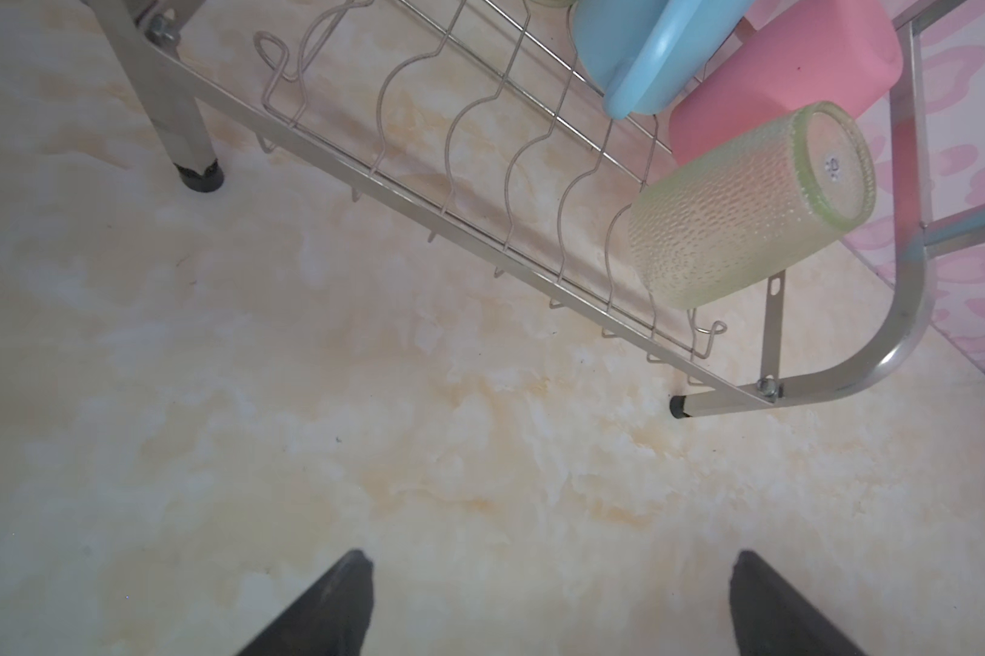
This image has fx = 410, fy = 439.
From where this photo was taken, how far away is the rack at (x=564, y=263) in centimetres? No need to be exact. Number only.
28

Which way is the rack at (x=564, y=263) from the gripper, left or right?
right

does the tool need to go right to center on the pink cup
Yes or no?
yes

From the tips of the fingers, how far forward along the approach axis is the pink cup in centimetres? No need to be exact. Number only.
17

The pink cup: does the gripper go up or down in its camera picture to point straight at it?
up

